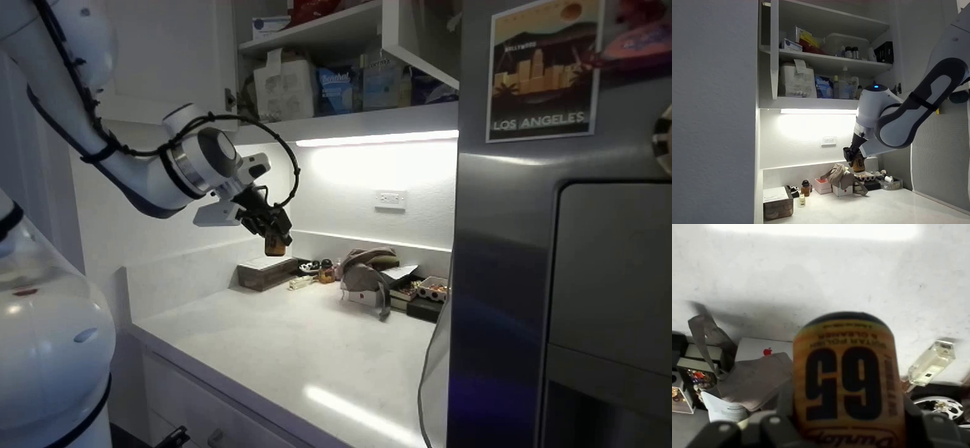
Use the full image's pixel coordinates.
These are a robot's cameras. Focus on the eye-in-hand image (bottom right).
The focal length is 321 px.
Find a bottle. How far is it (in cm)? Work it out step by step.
Position in the image: (849, 380)
Edges: (793, 394), (901, 387)
Size in the image = sqrt((901 - 793)^2 + (394 - 387)^2) = 108 px
Real size: about 4.6 cm
Distance from the camera = focal length * real size / size in the image = 321 * 4.6 / 108 = 13.7 cm
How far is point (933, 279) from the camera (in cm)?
37.5
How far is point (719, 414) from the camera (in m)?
0.55
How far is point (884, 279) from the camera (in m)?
0.38
